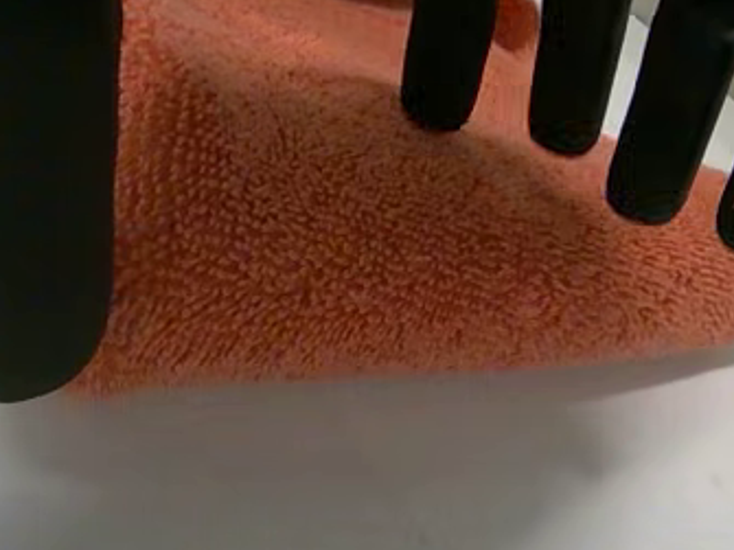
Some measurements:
The camera is separated from the point at column 161, row 474 by 12.9cm.
The distance separating the point at column 612, row 413 and the point at column 452, row 375 is roughly 4.4cm.
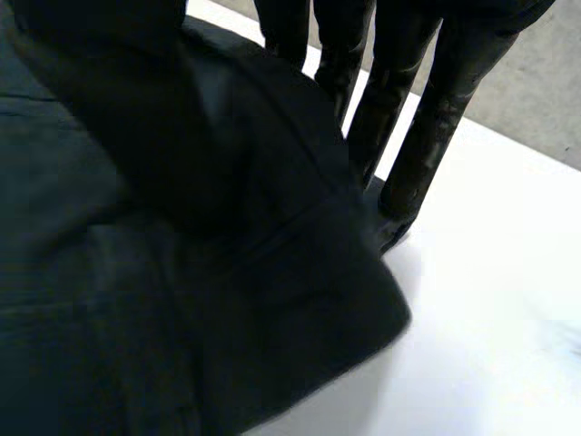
The camera is separated from the point at column 563, row 82 by 45.4cm.
The distance separating the point at column 450, row 174 and the point at column 560, row 99 is roughly 26.4cm.
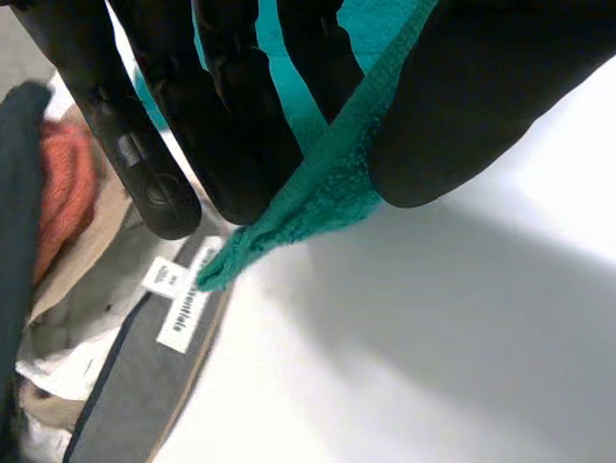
The camera is separated from the point at column 391, row 433 by 18.0cm.
The distance separating the point at column 128, row 293 and the point at column 297, row 325 is roughly 14.3cm.
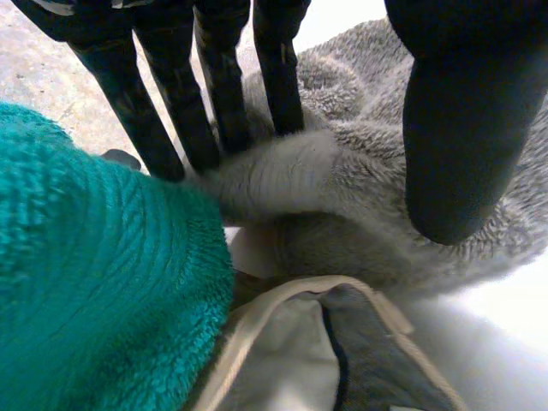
The camera is separated from the point at column 68, row 122 by 49.6cm.
The distance separating the point at column 43, row 50 and the point at column 93, row 88 is roughly 7.5cm.
